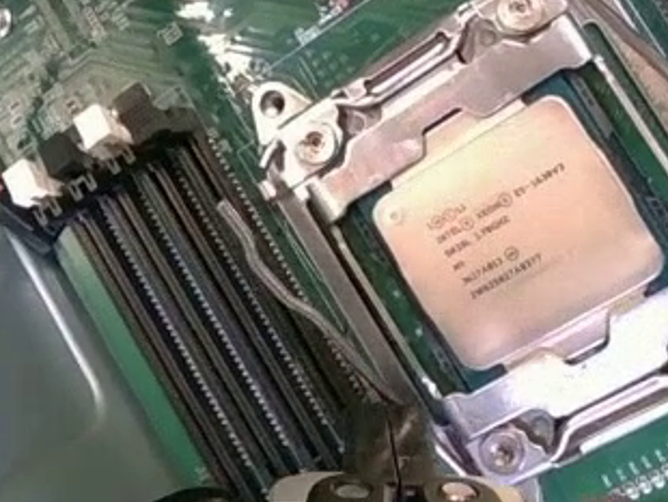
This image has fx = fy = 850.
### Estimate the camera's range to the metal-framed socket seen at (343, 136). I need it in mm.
165 mm

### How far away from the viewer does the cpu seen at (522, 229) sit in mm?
156 mm

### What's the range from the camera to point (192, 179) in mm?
177 mm

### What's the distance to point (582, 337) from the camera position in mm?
157 mm

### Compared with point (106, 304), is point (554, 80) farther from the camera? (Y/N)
N

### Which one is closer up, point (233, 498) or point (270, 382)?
point (233, 498)

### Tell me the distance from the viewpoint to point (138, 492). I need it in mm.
182 mm

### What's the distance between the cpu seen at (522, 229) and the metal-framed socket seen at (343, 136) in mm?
38 mm

